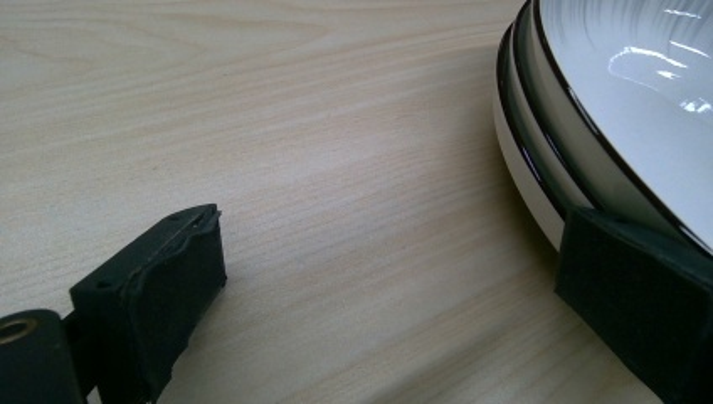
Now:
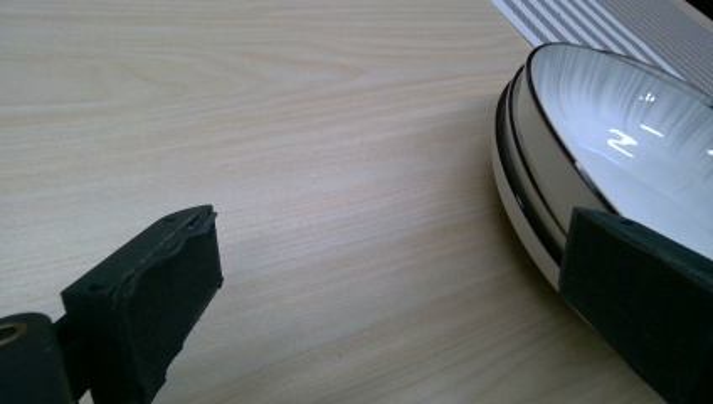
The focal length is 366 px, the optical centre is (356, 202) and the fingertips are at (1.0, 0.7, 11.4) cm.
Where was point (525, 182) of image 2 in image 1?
[543, 149]
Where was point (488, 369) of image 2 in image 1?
out of view
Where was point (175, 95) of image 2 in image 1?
[80, 72]
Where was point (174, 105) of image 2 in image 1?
[77, 85]
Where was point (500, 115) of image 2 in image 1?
[502, 67]
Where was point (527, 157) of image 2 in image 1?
[544, 116]
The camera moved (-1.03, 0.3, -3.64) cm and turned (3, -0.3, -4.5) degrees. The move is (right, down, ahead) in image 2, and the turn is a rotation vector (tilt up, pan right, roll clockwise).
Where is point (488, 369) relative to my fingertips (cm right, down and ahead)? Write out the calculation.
Match in image 1: out of view, so can't triangulate
Estimated depth ~ 13.2 cm
Right of the camera = (x - centre x) * depth / focal length = (488 - 356) * 13.2 / 366 = 4.8 cm
Down from the camera = (y - centre y) * depth / focal length = (369 - 202) * 13.2 / 366 = 6.0 cm
From the fingertips = (right, down, depth) - fingertips = (4.8, 6.0, 13.2) - (1.0, 0.7, 11.4) = (3.8, 5.3, 1.8) cm
Between the fingers? no
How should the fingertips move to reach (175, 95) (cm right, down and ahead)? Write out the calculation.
Match in image 1: (80, 72)
Lens distortion: small
Corrected for the turn = (80, 72) rotated by (-3, 0.3, 4.5) degrees = (98, 73)
Disparity in x = 98 - 175 = -77 px
Pixels from centre = 98 - 356 = -258 px
Depth = (focal length * move right - pixels from centre * move ahead) / disparity = (366 * (-1.03) - (-258) * (-3.64)) / (-77) = (-376.98 - 939.12) / (-77) = -1316.1 / (-77) = 17.1 cm
Right of the camera = (x - centre x) * depth / focal length = (175 - 356) * 17.1 / 366 = -8.5 cm
Down from the camera = (y - centre y) * depth / focal length = (95 - 202) * 17.1 / 366 = -5.0 cm
From the fingertips = (right, down, depth) - fingertips = (-8.5, -5.0, 17.1) - (1.0, 0.7, 11.4) = (-9.5, -5.7, 5.7) cm
Between the fingers? no
